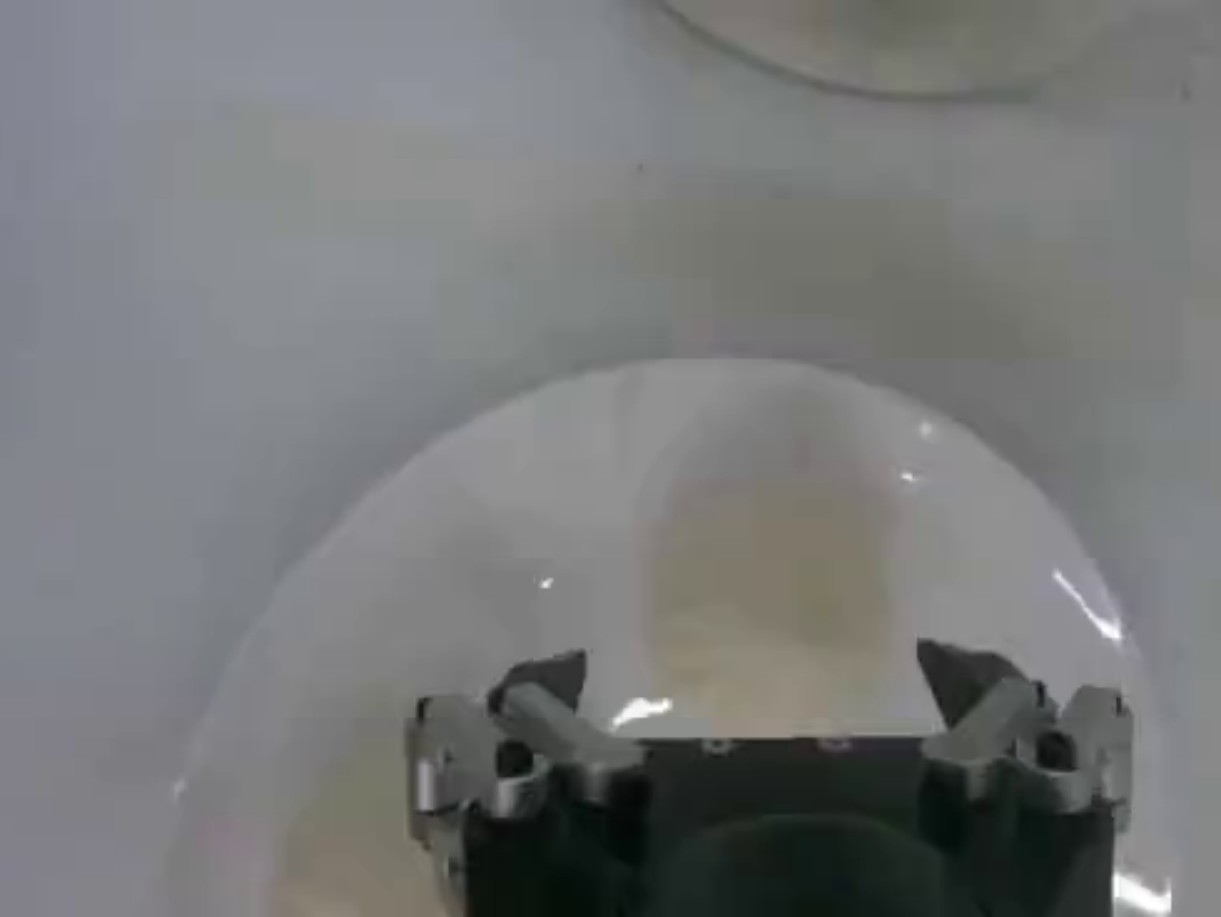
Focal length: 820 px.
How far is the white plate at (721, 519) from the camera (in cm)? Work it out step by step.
True size ≈ 27.5 cm
Edge pixels: (246, 640), (1128, 635)
Size in pixels = √((1128 − 246)² + (640 − 635)²) = 882 px
Distance = focal length × true size / size in pixels = 820 × 27.5 / 882 = 25.6 cm
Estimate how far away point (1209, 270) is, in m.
0.322
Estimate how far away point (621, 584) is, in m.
0.254
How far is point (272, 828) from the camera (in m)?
0.221
